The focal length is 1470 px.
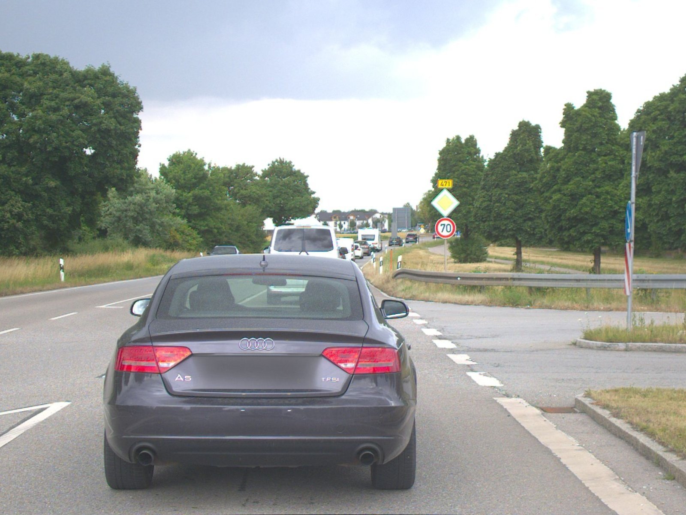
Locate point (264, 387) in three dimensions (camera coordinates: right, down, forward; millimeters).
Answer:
(-414, 685, 7791)

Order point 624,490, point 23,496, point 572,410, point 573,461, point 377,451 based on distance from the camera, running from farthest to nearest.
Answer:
point 572,410, point 573,461, point 624,490, point 23,496, point 377,451

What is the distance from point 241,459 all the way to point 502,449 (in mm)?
3456

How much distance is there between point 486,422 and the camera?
12.2 m

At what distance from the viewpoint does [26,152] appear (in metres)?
65.4

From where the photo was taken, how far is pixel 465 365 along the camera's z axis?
59.6 feet

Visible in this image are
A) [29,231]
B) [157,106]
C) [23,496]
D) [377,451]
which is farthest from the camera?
[157,106]

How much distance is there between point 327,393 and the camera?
773 centimetres

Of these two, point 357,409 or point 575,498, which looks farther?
point 575,498

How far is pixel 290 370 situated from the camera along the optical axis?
775 centimetres

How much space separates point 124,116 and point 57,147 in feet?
12.8

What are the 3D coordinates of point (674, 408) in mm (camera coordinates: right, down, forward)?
(2806, 1271, 12474)

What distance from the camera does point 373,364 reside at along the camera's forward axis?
785 cm

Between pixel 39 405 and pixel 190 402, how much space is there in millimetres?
6041

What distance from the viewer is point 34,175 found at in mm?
65117

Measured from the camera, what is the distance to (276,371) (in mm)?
7813

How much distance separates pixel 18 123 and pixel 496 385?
175 feet

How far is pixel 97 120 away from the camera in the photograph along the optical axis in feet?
218

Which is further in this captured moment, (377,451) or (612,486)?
(612,486)

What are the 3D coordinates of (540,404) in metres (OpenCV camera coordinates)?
(1.85, 1.37, 13.74)

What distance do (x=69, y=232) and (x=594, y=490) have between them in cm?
6695

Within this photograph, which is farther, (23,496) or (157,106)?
(157,106)

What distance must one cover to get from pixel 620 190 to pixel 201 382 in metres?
72.2
